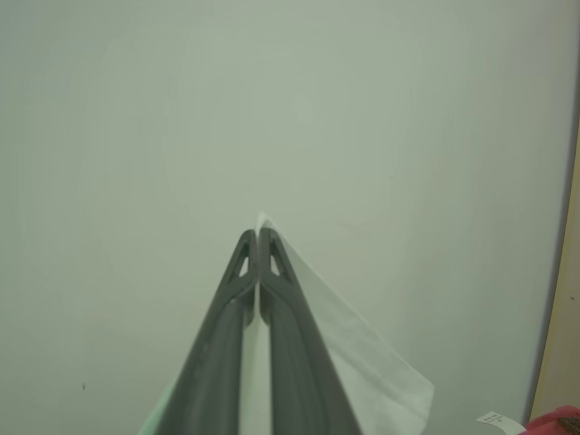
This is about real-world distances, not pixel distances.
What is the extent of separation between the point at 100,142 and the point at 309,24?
380mm

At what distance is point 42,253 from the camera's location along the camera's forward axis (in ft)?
1.218

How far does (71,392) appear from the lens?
1.032 ft

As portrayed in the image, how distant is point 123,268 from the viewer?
419mm

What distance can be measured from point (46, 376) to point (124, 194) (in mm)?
254

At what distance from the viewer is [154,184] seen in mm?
429

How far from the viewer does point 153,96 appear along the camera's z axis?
41.6 cm

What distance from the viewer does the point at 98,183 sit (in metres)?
0.399

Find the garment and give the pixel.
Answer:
[368, 369]

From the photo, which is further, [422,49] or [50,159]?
[422,49]

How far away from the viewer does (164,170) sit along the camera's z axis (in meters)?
0.432

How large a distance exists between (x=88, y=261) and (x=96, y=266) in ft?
0.043

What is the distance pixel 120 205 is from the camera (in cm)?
41.0

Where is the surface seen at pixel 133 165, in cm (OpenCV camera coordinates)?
(-23.3, -7.9, 41.6)

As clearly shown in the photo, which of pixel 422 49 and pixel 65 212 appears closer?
pixel 65 212

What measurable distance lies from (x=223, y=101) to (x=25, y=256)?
1.206 ft

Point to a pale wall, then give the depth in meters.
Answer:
[107,151], 0.403 meters

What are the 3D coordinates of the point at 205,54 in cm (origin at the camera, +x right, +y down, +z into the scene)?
(-12.8, -24.8, 43.8)
